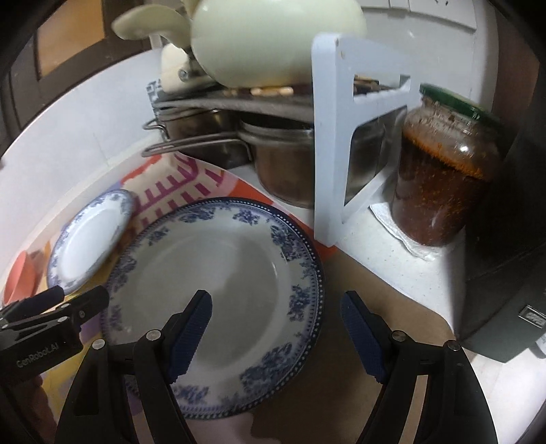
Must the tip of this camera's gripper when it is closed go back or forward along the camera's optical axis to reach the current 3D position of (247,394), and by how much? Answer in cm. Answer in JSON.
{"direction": "back", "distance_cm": 2.1}

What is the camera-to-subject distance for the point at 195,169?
29.2 cm

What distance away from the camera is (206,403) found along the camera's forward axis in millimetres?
104

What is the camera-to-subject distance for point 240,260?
0.622 feet

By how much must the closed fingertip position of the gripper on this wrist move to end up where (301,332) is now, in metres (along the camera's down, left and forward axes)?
(0.031, -0.016, 0.005)

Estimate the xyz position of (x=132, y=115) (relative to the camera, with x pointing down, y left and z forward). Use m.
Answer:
(-0.237, 0.283, 0.293)

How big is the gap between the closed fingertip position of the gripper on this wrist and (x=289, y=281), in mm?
37

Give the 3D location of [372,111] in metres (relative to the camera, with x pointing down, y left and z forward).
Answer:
(-0.081, -0.063, 0.110)

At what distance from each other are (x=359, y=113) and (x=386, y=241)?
13.4 cm

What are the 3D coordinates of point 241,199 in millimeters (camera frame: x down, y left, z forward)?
(-39, 38, 229)

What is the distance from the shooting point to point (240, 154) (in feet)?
0.927

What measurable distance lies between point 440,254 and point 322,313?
5.66 inches

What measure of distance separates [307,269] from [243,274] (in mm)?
56

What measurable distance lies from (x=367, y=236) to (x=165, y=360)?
0.195 m

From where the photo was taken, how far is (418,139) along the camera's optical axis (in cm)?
12.1

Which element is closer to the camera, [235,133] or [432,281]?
[432,281]

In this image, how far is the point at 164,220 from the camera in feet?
0.725

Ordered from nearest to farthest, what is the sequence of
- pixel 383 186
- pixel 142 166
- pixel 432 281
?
pixel 432 281
pixel 383 186
pixel 142 166

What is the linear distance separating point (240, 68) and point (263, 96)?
0.028 m

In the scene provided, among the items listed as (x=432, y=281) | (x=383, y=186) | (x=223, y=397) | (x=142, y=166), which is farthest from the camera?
(x=142, y=166)

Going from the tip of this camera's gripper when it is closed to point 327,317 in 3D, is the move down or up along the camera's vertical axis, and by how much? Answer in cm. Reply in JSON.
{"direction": "down", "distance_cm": 2.7}

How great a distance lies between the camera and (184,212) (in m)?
0.227

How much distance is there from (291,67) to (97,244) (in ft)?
1.055

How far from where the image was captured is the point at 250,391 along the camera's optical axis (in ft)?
0.359

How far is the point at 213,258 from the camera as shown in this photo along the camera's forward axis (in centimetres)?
19.4

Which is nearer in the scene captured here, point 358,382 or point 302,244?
point 358,382

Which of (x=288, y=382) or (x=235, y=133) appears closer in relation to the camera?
(x=288, y=382)
